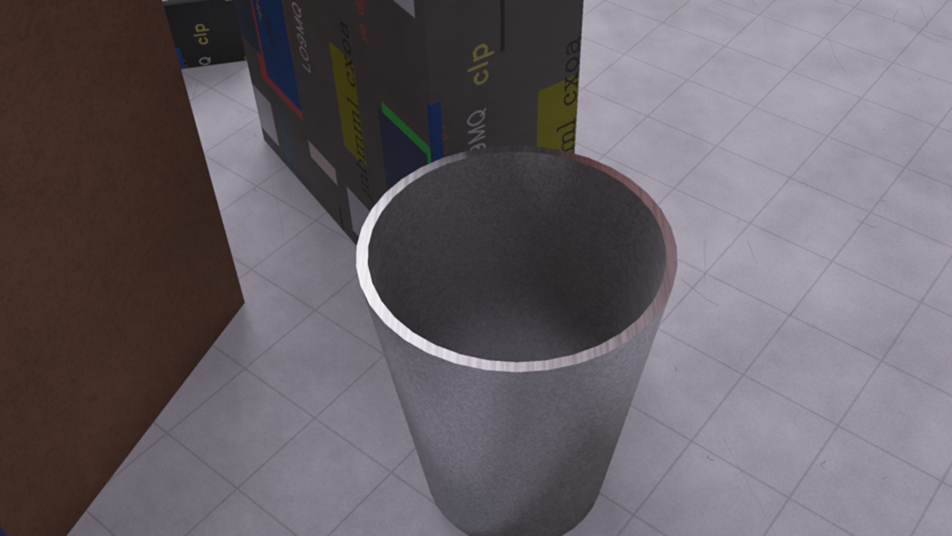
Input: Compute the depth of the spot at [118, 97] in camera coordinates. In centimeters, please.
Output: 30.8cm
Input: Compute the depth of the spot at [583, 209] in camera coordinates. In centimeters, please.
Output: 31.2cm
Input: Compute the depth of the spot at [105, 424] in camera coordinates. In centimeters, please.
Output: 34.5cm
Input: Compute the depth of the cup at [516, 296] in camera coordinates. In centimeters, please.
Output: 34.2cm
Input: Compute the depth of the spot at [837, 329] in camera coordinates. In centimeters, please.
Output: 39.6cm
